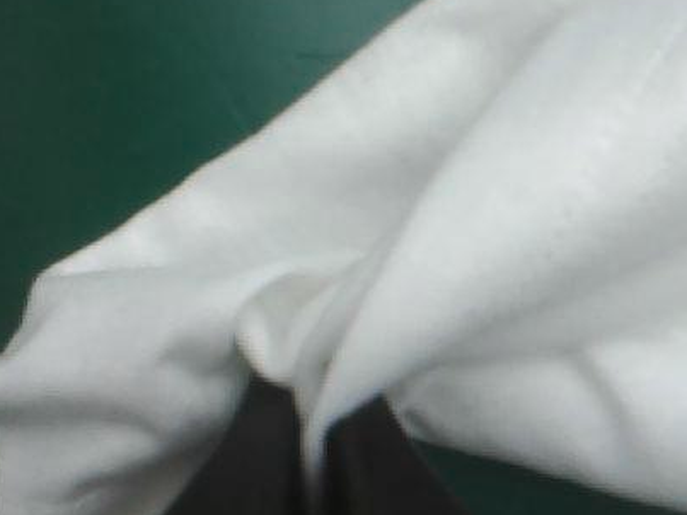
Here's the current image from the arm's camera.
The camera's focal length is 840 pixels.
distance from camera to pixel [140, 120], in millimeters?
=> It's about 123 mm away.
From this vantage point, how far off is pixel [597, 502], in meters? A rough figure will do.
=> It's about 0.12 m away.
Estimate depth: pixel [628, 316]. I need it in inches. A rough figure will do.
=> The camera is 4 in from pixel [628, 316].
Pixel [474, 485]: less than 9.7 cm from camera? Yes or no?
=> no
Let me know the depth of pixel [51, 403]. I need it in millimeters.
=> Pixel [51, 403] sits about 121 mm away.
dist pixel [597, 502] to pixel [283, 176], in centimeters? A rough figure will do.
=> Somewhere around 6 cm.
